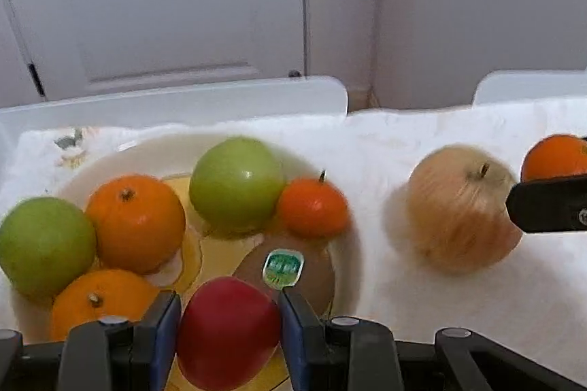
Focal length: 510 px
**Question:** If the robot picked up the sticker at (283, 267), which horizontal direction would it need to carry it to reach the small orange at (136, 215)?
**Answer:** left

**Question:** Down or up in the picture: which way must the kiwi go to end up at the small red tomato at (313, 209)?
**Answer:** up

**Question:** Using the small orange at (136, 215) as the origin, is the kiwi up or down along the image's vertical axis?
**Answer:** down

